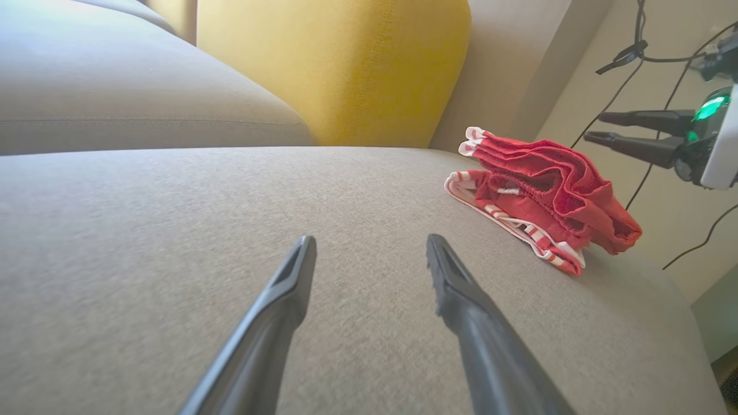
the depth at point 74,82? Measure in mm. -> Approximately 325 mm.
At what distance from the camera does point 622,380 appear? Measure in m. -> Approximately 0.162 m.
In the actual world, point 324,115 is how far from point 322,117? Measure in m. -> Approximately 0.010 m.
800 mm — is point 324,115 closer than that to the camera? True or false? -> True.
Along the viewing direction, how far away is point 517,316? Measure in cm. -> Approximately 17.7 cm.
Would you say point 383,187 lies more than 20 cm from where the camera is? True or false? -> True.
